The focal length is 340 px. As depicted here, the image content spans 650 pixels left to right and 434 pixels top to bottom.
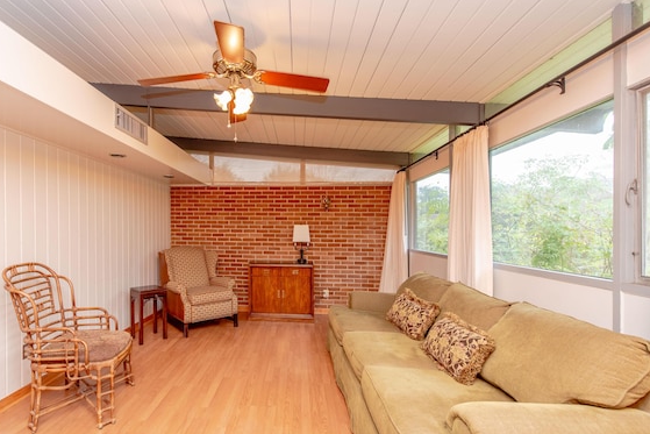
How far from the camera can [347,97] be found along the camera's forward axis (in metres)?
3.17

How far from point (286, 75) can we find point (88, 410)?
106 inches

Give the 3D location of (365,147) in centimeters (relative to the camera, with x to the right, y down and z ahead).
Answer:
(62, -105, 508)

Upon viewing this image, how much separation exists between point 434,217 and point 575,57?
2.61m

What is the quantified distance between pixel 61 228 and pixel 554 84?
4.16 meters

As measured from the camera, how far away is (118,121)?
280cm

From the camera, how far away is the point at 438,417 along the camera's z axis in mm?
1482

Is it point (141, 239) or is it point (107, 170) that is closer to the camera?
point (107, 170)

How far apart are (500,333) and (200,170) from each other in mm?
4403

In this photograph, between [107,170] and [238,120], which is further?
[107,170]

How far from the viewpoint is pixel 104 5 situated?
1.96 meters

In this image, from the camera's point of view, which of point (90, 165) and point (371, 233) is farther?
point (371, 233)

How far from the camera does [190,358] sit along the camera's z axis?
3.42 metres

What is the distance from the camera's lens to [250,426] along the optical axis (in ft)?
7.37

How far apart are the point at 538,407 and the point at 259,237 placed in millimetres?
4685

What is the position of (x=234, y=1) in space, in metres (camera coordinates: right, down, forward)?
(-0.49, -1.18, 1.87)

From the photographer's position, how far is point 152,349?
12.1ft

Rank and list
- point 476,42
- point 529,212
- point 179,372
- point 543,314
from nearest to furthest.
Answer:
point 543,314, point 476,42, point 529,212, point 179,372

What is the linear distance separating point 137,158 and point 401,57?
2.83m

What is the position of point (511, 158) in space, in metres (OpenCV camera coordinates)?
(1.60, -0.50, 2.85)

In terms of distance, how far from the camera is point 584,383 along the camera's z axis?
4.33 ft

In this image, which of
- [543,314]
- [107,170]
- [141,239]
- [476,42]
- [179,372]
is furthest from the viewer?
[141,239]

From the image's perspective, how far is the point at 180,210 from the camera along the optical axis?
564cm
